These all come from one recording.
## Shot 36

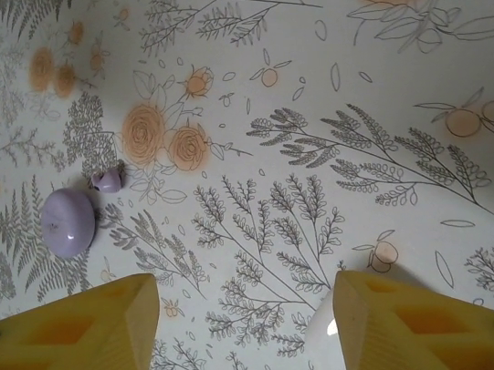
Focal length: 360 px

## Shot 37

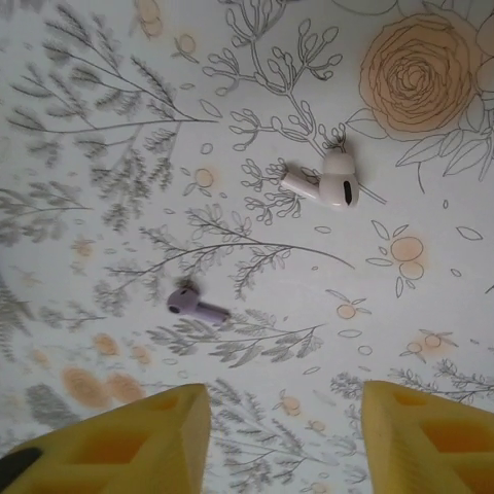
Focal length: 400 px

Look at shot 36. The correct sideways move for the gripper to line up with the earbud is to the left.
